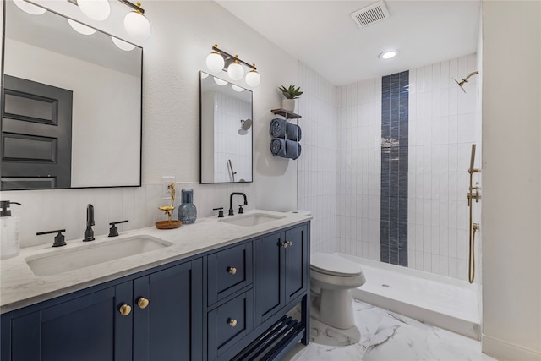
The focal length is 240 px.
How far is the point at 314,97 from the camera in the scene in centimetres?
284

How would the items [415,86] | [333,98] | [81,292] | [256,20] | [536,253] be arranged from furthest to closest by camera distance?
[333,98] → [415,86] → [256,20] → [536,253] → [81,292]

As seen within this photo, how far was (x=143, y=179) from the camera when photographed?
1348 mm

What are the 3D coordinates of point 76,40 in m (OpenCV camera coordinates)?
(-0.89, -0.65, 1.12)

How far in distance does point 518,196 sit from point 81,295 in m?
2.13

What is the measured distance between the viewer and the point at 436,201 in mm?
2648

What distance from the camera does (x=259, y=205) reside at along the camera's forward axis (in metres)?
2.08

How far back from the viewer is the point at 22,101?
0.97 meters

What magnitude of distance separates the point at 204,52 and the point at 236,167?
0.83m

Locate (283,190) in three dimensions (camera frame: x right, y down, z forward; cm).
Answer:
(13, 10, 234)

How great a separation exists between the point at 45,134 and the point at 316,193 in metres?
2.41

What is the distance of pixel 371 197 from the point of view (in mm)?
3072

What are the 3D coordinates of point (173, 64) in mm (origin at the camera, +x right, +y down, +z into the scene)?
(-590, -706, 1489)

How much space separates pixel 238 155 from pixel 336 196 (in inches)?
74.4

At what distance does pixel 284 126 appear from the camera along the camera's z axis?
2143 millimetres

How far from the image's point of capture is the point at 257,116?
6.80 ft

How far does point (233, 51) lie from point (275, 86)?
521 mm

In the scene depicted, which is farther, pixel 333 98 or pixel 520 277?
pixel 333 98

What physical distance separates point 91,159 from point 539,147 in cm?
238

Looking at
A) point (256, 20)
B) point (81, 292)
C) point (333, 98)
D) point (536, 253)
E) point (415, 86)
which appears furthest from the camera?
point (333, 98)

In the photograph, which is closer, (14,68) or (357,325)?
(14,68)

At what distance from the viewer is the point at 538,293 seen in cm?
139

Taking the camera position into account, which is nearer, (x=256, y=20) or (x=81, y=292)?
(x=81, y=292)
